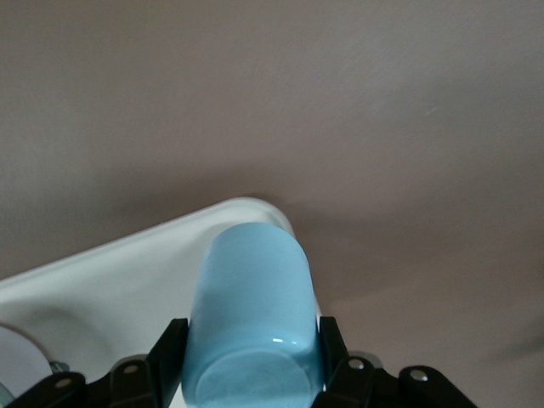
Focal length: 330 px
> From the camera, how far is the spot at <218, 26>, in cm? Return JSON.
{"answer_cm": 20.1}
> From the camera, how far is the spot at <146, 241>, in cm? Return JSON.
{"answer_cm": 22.5}
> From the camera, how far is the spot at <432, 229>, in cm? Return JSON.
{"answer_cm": 24.4}
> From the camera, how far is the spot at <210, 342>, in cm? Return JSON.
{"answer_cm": 12.2}
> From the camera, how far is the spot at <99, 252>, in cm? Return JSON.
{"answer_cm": 22.3}
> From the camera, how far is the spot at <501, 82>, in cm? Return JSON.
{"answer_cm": 22.5}
